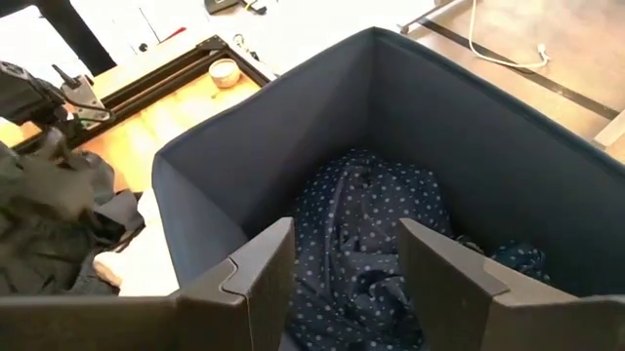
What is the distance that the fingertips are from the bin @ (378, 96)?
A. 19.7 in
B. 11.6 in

B

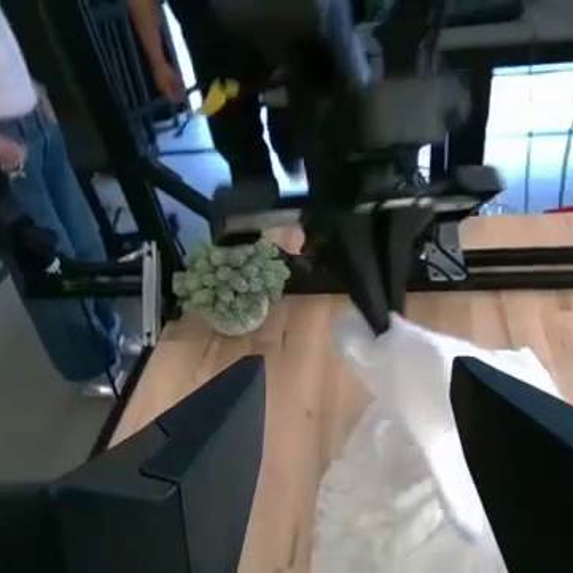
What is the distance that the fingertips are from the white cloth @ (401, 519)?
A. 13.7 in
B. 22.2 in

A

